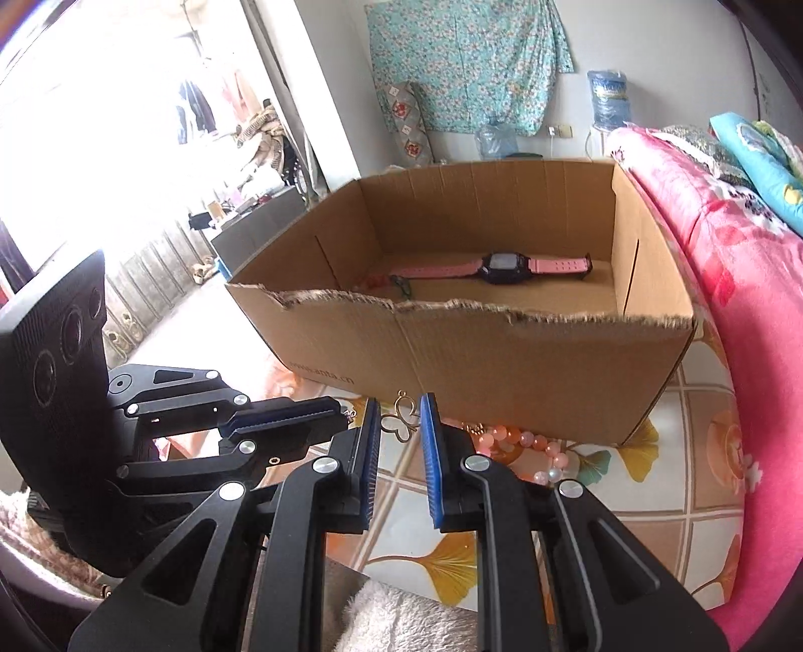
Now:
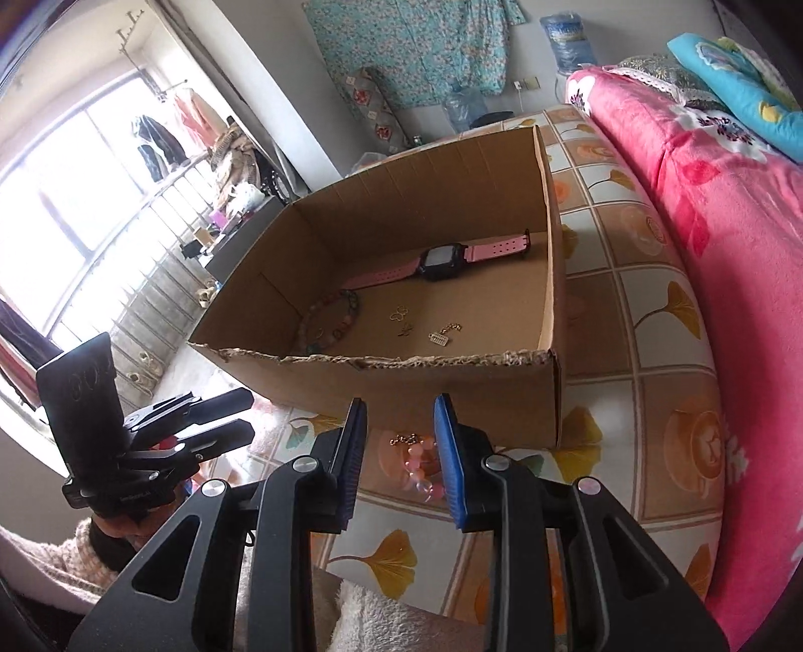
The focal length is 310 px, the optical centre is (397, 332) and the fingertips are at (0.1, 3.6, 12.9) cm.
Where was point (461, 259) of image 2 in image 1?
[526, 268]
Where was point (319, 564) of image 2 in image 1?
[353, 566]
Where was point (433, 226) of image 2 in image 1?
[496, 235]
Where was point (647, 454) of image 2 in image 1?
[694, 453]
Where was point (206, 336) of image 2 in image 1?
[257, 284]
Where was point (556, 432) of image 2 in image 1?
[635, 427]
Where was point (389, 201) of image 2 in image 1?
[462, 201]
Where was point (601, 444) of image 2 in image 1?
[658, 443]
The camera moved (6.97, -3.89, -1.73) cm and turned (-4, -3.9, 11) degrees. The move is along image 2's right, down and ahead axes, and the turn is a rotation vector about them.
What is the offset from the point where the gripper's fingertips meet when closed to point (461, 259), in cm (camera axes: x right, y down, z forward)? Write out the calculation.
Match in image 1: (526, 268)
Lens distortion: too large to triangulate
Depth by eye: about 29.2 cm
Right of the camera: about 6.3 cm
Down from the camera: about -7.2 cm
From the fingertips = (right, down, depth) - fingertips = (6.3, -7.2, 29.2) - (0.1, 3.6, 12.9) = (6.2, -10.8, 16.3) cm
Between the fingers? no
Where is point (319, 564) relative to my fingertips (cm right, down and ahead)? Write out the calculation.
Match in image 1: (353, 566)
Lens distortion: too large to triangulate
Depth by eye: about 18.0 cm
Right of the camera: about -5.9 cm
Down from the camera: about 17.6 cm
From the fingertips = (right, down, depth) - fingertips = (-5.9, 17.6, 18.0) - (0.1, 3.6, 12.9) = (-6.0, 14.0, 5.1) cm
Between the fingers? no
